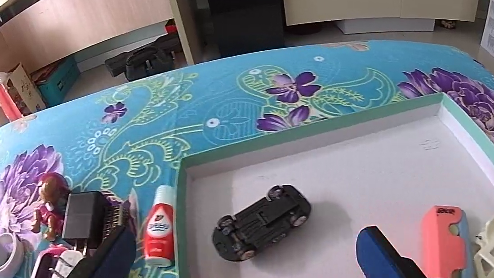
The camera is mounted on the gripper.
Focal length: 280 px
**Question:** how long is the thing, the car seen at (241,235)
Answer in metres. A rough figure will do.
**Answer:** 0.07 m

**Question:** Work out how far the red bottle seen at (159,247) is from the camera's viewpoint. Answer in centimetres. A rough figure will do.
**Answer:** 20 cm

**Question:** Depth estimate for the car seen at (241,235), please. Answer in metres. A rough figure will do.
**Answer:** 0.19 m

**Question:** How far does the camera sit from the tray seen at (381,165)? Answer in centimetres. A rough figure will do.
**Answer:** 23 cm

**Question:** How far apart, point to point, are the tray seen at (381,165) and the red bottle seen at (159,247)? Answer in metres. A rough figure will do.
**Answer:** 0.21 m

